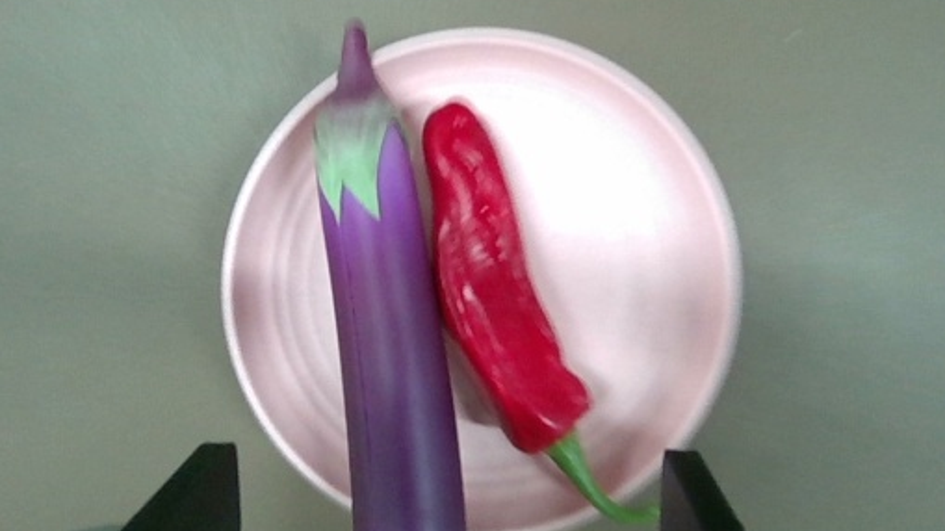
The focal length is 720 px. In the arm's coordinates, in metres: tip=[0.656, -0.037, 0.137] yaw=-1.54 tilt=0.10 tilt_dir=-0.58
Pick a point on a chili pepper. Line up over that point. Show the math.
Chili pepper: at (492, 307)
Spot straight below the gripper: (452, 389)
Error right in the picture ~ 0.016 m
Error up in the picture ~ 0.028 m
Picture right, in the arm's axes = (cos(yaw), sin(yaw)) = (cos(-1.54), sin(-1.54)) = (0.031, -1.000)
Picture up, in the arm's axes = (-sin(yaw), cos(yaw)) = (1.000, 0.031)
Move = error right * picture right + error up * picture up = 0.016 * (0.031, -1.000) + 0.028 * (1.000, 0.031) = (0.028, -0.015) m
New position = tip + move = (0.656, -0.037) + (0.028, -0.015) = (0.684, -0.052) m
Length of the move = sqrt(0.028**2 + (-0.015)**2) = 0.032 m
Lined up already (within 0.02 m)? 0.032 >= 0.02, so no
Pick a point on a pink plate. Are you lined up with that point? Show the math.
Pink plate: at (624, 210)
Spot straight below the gripper: (452, 389)
Error right in the picture ~ 0.072 m
Error up in the picture ~ 0.064 m
Picture right, in the arm's axes = (cos(yaw), sin(yaw)) = (cos(-1.54), sin(-1.54)) = (0.031, -1.000)
Picture up, in the arm's axes = (-sin(yaw), cos(yaw)) = (1.000, 0.031)
Move = error right * picture right + error up * picture up = 0.072 * (0.031, -1.000) + 0.064 * (1.000, 0.031) = (0.066, -0.070) m
New position = tip + move = (0.656, -0.037) + (0.066, -0.070) = (0.722, -0.107) m
Length of the move = sqrt(0.066**2 + (-0.070)**2) = 0.096 m
Lined up (within 0.02 m)? 0.096 >= 0.02, so no
